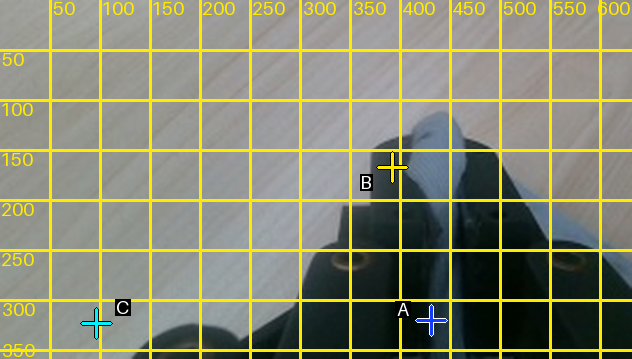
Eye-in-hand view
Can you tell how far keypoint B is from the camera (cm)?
10.2
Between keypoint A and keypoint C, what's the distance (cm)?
15.4
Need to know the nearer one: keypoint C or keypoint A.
keypoint A
